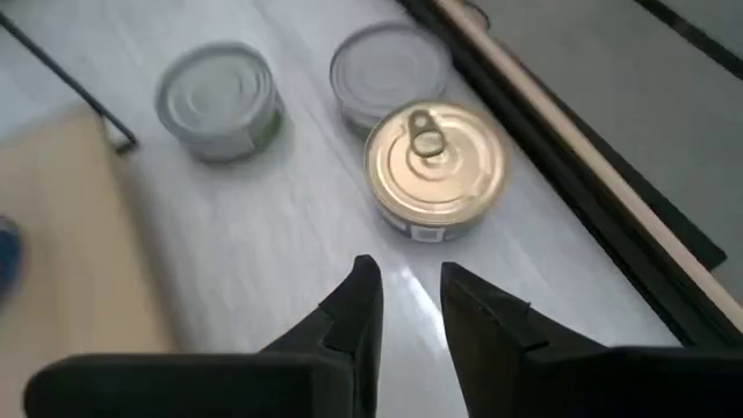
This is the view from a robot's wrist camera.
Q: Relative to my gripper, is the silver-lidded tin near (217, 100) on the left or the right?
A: left
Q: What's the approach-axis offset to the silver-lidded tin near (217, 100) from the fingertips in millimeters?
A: 182 mm
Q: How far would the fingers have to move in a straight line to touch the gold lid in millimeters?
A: 126 mm
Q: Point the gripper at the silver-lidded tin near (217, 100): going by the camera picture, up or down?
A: up
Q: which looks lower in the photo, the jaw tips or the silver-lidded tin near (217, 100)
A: the jaw tips
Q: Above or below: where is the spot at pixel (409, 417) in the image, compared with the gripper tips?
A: below
